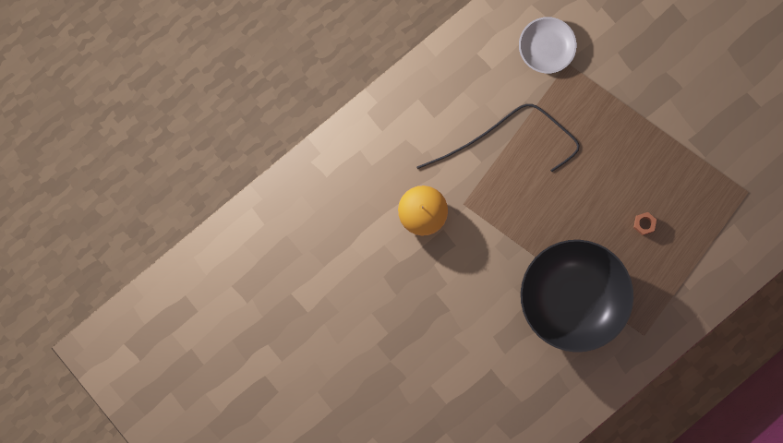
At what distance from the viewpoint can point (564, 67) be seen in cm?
273.9

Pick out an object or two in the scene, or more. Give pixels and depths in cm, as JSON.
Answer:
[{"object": "nut", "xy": [650, 219], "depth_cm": 270.6}]

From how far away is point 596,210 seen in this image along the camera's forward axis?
272.6cm

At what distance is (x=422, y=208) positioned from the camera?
2659 mm

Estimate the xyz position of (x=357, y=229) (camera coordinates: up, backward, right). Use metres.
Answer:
(-0.013, -2.735, -0.055)

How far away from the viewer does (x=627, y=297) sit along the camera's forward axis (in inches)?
104.94

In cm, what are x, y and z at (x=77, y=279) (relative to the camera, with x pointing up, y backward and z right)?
(-12.6, -368.3, -68.8)

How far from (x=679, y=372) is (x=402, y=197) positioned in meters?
1.16

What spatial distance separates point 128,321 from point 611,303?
0.78m

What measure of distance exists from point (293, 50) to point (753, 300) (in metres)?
1.15

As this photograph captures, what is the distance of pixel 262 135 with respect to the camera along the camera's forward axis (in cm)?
371.1

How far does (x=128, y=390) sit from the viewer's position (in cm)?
271.4

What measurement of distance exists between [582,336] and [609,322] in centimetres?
4.9

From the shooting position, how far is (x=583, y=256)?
2696 millimetres

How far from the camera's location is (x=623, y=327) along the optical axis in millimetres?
2640

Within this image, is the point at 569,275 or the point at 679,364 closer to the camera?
the point at 569,275

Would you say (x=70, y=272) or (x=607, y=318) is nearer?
(x=607, y=318)
